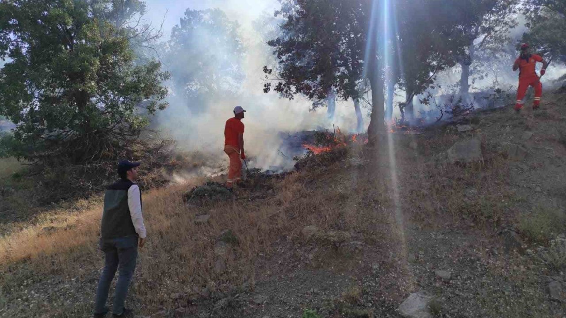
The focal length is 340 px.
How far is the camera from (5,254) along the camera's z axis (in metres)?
5.75

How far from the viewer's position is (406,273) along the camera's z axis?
13.5 feet

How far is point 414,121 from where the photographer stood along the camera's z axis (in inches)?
438

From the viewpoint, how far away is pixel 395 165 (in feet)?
24.0

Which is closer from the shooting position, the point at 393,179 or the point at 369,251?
the point at 369,251

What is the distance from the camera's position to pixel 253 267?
4562 millimetres

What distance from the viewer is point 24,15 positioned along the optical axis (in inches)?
380

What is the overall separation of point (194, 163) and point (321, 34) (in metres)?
7.25

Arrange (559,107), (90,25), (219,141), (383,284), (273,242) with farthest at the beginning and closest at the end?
(219,141), (90,25), (559,107), (273,242), (383,284)

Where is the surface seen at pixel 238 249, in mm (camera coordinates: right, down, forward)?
(-648, 1318, 4996)

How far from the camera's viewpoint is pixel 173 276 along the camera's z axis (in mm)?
4539

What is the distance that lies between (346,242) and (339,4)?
5.84m

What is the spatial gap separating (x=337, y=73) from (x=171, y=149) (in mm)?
7623

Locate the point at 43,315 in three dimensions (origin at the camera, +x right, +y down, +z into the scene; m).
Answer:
(-2.88, 1.88, 4.12)

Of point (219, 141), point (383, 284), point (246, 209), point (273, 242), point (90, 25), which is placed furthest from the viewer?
point (219, 141)

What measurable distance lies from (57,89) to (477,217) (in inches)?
449

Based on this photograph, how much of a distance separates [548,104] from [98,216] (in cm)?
1126

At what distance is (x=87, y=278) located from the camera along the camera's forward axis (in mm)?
4871

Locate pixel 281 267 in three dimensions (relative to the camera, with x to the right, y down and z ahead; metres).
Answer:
(-0.02, 1.44, 4.54)

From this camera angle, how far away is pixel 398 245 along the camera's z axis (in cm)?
463

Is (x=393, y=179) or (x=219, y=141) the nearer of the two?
(x=393, y=179)

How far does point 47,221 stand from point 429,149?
8.86 meters
